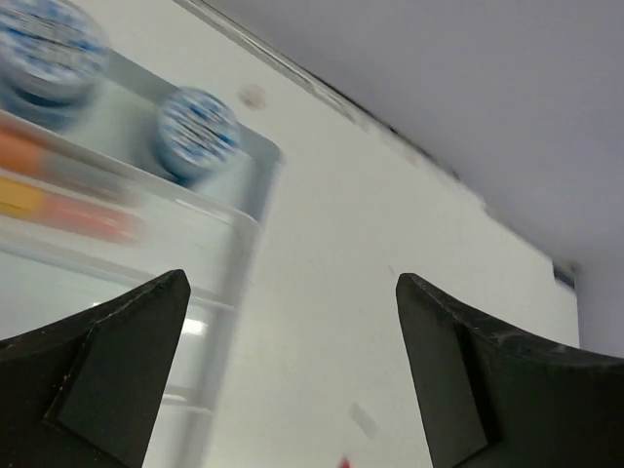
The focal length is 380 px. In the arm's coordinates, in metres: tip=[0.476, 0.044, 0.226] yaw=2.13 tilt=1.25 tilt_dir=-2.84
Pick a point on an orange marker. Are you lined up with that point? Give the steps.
Orange marker: pixel (24, 202)
Spot straight below the gripper: (143, 312)
Offset right in the picture ~ -0.091 m
Offset up in the picture ~ 0.070 m
Picture right, in the arm's axes = (cos(yaw), sin(yaw)) = (cos(2.13), sin(2.13)) = (-0.531, 0.848)
Picture up, in the arm's axes = (-sin(yaw), cos(yaw)) = (-0.848, -0.531)
Move = offset right * picture right + offset up * picture up = -0.091 * (-0.531, 0.848) + 0.070 * (-0.848, -0.531) = (-0.011, -0.114) m
Target = tip + move = (0.476, 0.044) + (-0.011, -0.114) = (0.465, -0.070) m
Distance to move = sqrt((-0.011)**2 + (-0.114)**2) = 0.115 m
Lined up (within 0.02 m)? 0.115 >= 0.02, so no
